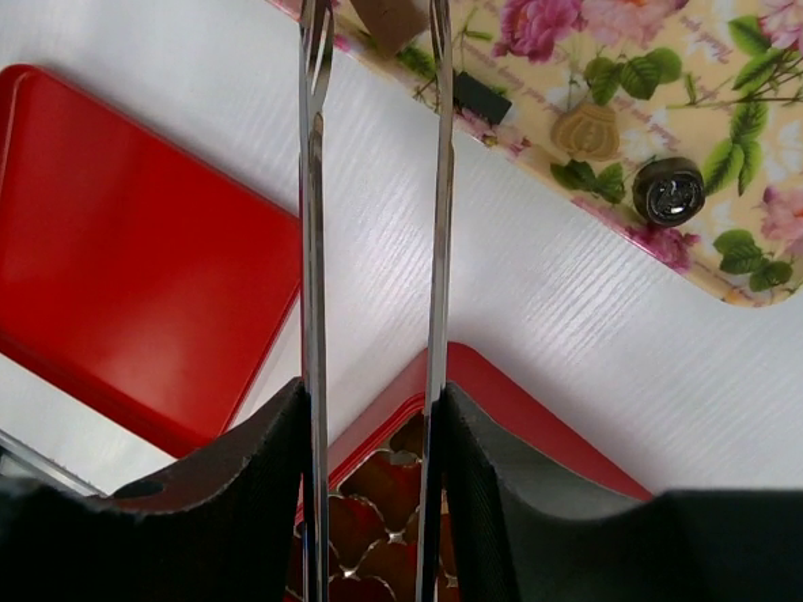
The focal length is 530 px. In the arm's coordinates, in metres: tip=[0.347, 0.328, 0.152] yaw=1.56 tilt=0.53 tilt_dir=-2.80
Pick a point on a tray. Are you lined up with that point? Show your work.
Tray: pixel (704, 82)
Spot straight below the gripper: (429, 265)
Error right in the image ≈ 0.109 m
Error up in the image ≈ 0.085 m
Image right, in the arm's axes = (cos(yaw), sin(yaw)) = (cos(1.56), sin(1.56)) = (0.011, 1.000)
Image up, in the arm's axes = (-sin(yaw), cos(yaw)) = (-1.000, 0.011)
Move = error right × image right + error up × image up = 0.109 × (0.011, 1.000) + 0.085 × (-1.000, 0.011) = (-0.084, 0.110) m
Target = tip + move = (0.347, 0.328) + (-0.084, 0.110) = (0.263, 0.438) m
Length of the move = √((-0.084)² + 0.110²) = 0.138 m
Lined up (within 0.02 m)? 0.138 ≥ 0.02, so no
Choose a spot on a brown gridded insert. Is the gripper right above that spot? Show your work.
Brown gridded insert: pixel (375, 503)
Spot straight below the gripper: (429, 265)
Error right in the image ≈ -0.020 m
Error up in the image ≈ -0.125 m
Image right, in the arm's axes = (cos(yaw), sin(yaw)) = (cos(1.56), sin(1.56)) = (0.011, 1.000)
Image up, in the arm's axes = (-sin(yaw), cos(yaw)) = (-1.000, 0.011)
Move = error right × image right + error up × image up = -0.020 × (0.011, 1.000) + (-0.125) × (-1.000, 0.011) = (0.125, -0.021) m
Target = tip + move = (0.347, 0.328) + (0.125, -0.021) = (0.472, 0.307) m
Length of the move = √(0.125² + (-0.021)²) = 0.127 m
Lined up (within 0.02 m)? 0.127 ≥ 0.02, so no
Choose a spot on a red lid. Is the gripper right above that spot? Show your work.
Red lid: pixel (131, 275)
Spot straight below the gripper: (429, 265)
Error right in the image ≈ -0.174 m
Error up in the image ≈ -0.018 m
Image right, in the arm's axes = (cos(yaw), sin(yaw)) = (cos(1.56), sin(1.56)) = (0.011, 1.000)
Image up, in the arm's axes = (-sin(yaw), cos(yaw)) = (-1.000, 0.011)
Move = error right × image right + error up × image up = -0.174 × (0.011, 1.000) + (-0.018) × (-1.000, 0.011) = (0.016, -0.174) m
Target = tip + move = (0.347, 0.328) + (0.016, -0.174) = (0.363, 0.154) m
Length of the move = √(0.016² + (-0.174)²) = 0.175 m
Lined up (within 0.02 m)? 0.175 ≥ 0.02, so no
